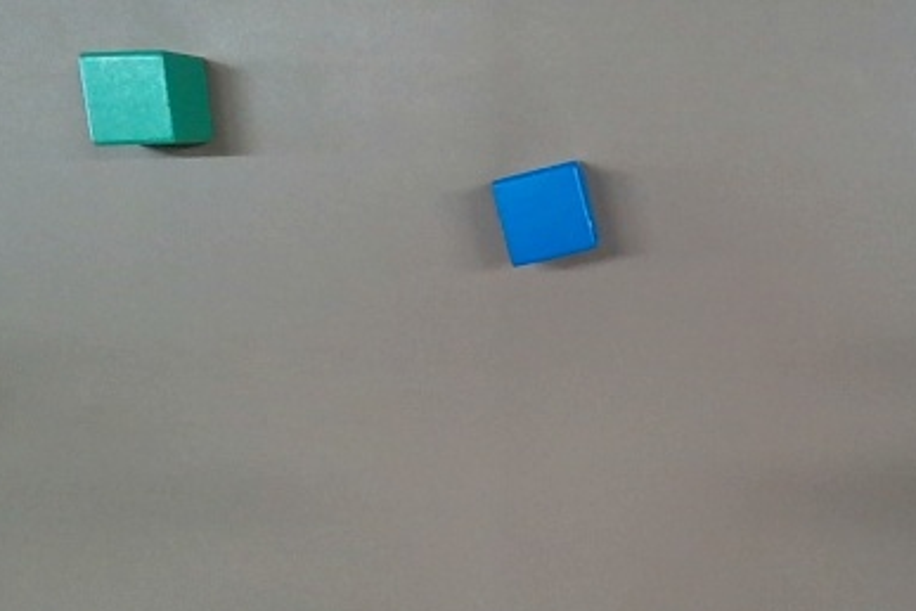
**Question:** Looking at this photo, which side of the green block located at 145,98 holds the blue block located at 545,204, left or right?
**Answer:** right

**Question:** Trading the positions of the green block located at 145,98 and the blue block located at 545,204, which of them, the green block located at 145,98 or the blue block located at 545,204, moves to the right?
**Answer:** the green block

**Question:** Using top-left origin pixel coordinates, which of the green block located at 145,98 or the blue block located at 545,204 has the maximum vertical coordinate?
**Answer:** the blue block

